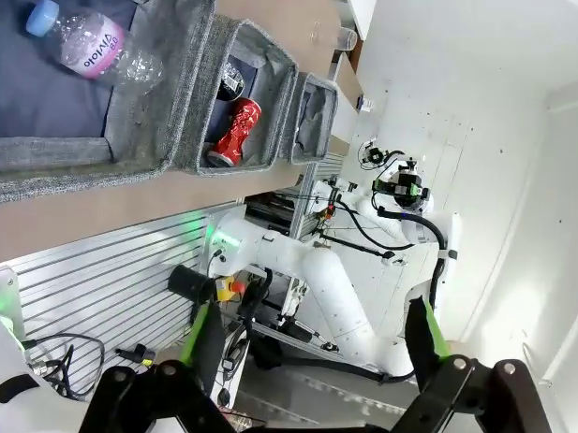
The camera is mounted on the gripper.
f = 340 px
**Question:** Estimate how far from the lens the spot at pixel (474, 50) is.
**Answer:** Approximately 2.72 m.

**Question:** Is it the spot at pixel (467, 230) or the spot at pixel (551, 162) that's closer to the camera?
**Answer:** The spot at pixel (551, 162).

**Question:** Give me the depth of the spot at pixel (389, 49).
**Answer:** Approximately 3.18 m.

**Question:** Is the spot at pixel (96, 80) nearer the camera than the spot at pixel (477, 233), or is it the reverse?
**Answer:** The spot at pixel (96, 80).

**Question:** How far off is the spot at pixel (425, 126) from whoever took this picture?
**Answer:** Approximately 3.22 m.

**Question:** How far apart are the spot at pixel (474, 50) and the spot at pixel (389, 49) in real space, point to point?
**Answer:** Approximately 0.91 m.

